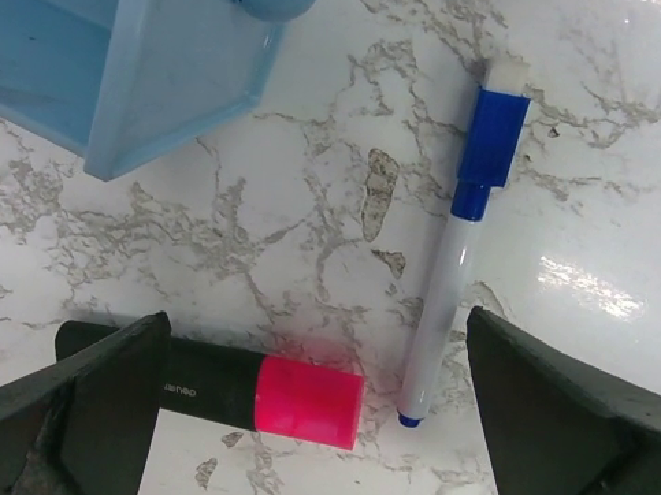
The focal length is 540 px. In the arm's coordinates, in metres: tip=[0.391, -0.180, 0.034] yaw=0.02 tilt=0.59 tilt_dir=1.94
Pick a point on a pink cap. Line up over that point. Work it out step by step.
Pink cap: pixel (307, 402)
Where the gripper would land: (332, 296)
Gap right in the picture ≈ -0.005 m
Gap up in the picture ≈ -0.029 m
Picture right, in the arm's axes = (cos(yaw), sin(yaw)) = (cos(0.02), sin(0.02)) = (1.000, 0.020)
Picture up, in the arm's axes = (-sin(yaw), cos(yaw)) = (-0.020, 1.000)
Move = gap right × picture right + gap up × picture up = -0.005 × (1.000, 0.020) + (-0.029) × (-0.020, 1.000) = (-0.004, -0.029) m
New position = tip + move = (0.391, -0.180) + (-0.004, -0.029) = (0.387, -0.209) m
Distance to move = √((-0.004)² + (-0.029)²) = 0.029 m
Lined up before the move (within 0.02 m)? 0.029 ≥ 0.02, so no
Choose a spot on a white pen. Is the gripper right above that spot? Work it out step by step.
White pen: pixel (501, 105)
Where the gripper would land: (332, 296)
Gap right in the picture ≈ 0.044 m
Gap up in the picture ≈ 0.059 m
Picture right, in the arm's axes = (cos(yaw), sin(yaw)) = (cos(0.02), sin(0.02)) = (1.000, 0.020)
Picture up, in the arm's axes = (-sin(yaw), cos(yaw)) = (-0.020, 1.000)
Move = gap right × picture right + gap up × picture up = 0.044 × (1.000, 0.020) + 0.059 × (-0.020, 1.000) = (0.043, 0.060) m
New position = tip + move = (0.391, -0.180) + (0.043, 0.060) = (0.434, -0.120) m
Distance to move = √(0.043² + 0.060²) = 0.074 m
Lined up (within 0.02 m)? 0.074 ≥ 0.02, so no
